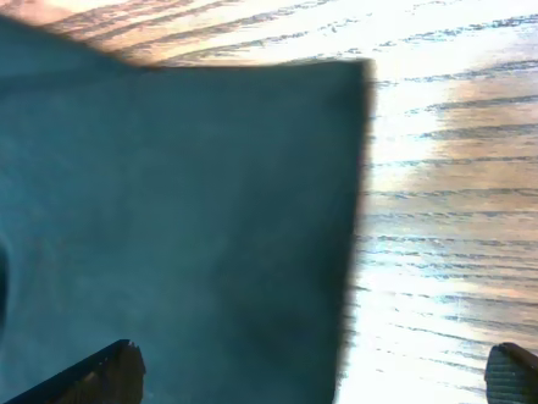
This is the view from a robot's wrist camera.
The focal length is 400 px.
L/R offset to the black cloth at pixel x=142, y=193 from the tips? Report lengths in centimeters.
Seen from the wrist camera, the black cloth at pixel x=142, y=193 is offset from the fingertips by 7.2 cm left.
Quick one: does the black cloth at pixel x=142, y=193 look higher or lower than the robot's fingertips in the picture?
The black cloth at pixel x=142, y=193 is higher in the picture.
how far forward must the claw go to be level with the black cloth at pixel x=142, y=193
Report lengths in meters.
Along where the gripper points, the separation between its tips and the black cloth at pixel x=142, y=193 is 0.081 m.
